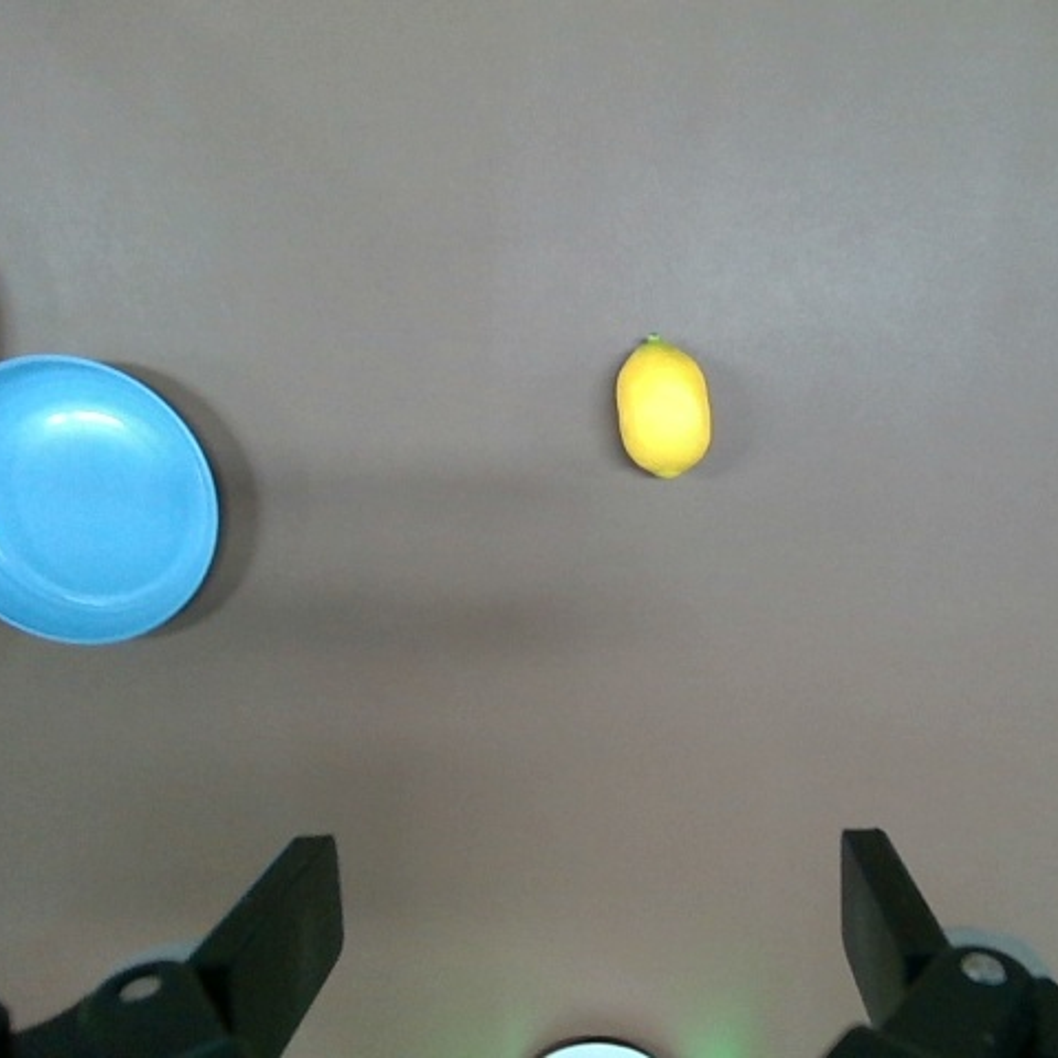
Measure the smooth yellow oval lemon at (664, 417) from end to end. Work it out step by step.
True size ≈ 9.0 cm
Endpoints: (656, 335), (670, 476)
Apparent size = √((670 − 656)² + (476 − 335)²) = 142 px
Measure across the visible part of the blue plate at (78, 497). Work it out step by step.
True size ≈ 19.5 cm
Endpoints: (78, 360), (78, 642)
Apparent size = 642 − 360 = 282 px
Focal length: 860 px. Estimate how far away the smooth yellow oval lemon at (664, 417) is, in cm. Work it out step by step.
Distance from the camera = focal length × true size ÷ apparent size = 860 × 9.0 ÷ 142 = 54.5 cm
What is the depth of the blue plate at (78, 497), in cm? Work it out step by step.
Distance from the camera = focal length × true size ÷ apparent size = 860 × 19.5 ÷ 282 = 59.5 cm
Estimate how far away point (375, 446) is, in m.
0.592
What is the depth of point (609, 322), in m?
0.578
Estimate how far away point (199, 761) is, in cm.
63.8
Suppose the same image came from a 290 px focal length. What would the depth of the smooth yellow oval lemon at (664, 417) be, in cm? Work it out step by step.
Distance from the camera = focal length × true size ÷ apparent size = 290 × 9.0 ÷ 142 = 18.4 cm
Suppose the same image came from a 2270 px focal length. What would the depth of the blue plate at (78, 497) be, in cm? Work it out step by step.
Distance from the camera = focal length × true size ÷ apparent size = 2270 × 19.5 ÷ 282 = 157.0 cm
